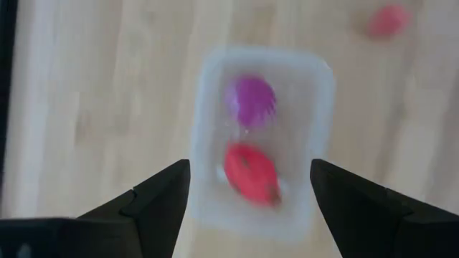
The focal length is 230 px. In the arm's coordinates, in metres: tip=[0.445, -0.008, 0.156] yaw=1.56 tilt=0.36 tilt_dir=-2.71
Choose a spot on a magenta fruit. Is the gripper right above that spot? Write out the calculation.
Magenta fruit: at (250, 99)
Spot straight below the gripper: (263, 145)
Gap right in the image ~ -0.010 m
Gap up in the image ~ 0.046 m
Image right, in the arm's axes = (cos(yaw), sin(yaw)) = (cos(1.56), sin(1.56)) = (0.011, 1.000)
Image up, in the arm's axes = (-sin(yaw), cos(yaw)) = (-1.000, 0.011)
Move = gap right * image right + gap up * image up = -0.010 * (0.011, 1.000) + 0.046 * (-1.000, 0.011) = (-0.046, -0.009) m
Goal = tip + move = (0.445, -0.008) + (-0.046, -0.009) = (0.399, -0.017) m
Length of the move = sqrt((-0.046)**2 + (-0.009)**2) = 0.047 m
Lined up (within 0.02 m)? 0.047 >= 0.02, so no
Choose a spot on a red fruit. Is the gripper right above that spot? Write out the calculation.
Red fruit: at (252, 172)
Spot straight below the gripper: (263, 145)
Gap right in the image ~ -0.009 m
Gap up in the image ~ -0.023 m
Image right, in the arm's axes = (cos(yaw), sin(yaw)) = (cos(1.56), sin(1.56)) = (0.011, 1.000)
Image up, in the arm's axes = (-sin(yaw), cos(yaw)) = (-1.000, 0.011)
Move = gap right * image right + gap up * image up = -0.009 * (0.011, 1.000) + (-0.023) * (-1.000, 0.011) = (0.023, -0.009) m
Goal = tip + move = (0.445, -0.008) + (0.023, -0.009) = (0.468, -0.017) m
Length of the move = sqrt(0.023**2 + (-0.009)**2) = 0.025 m
Lined up (within 0.02 m)? 0.025 >= 0.02, so no
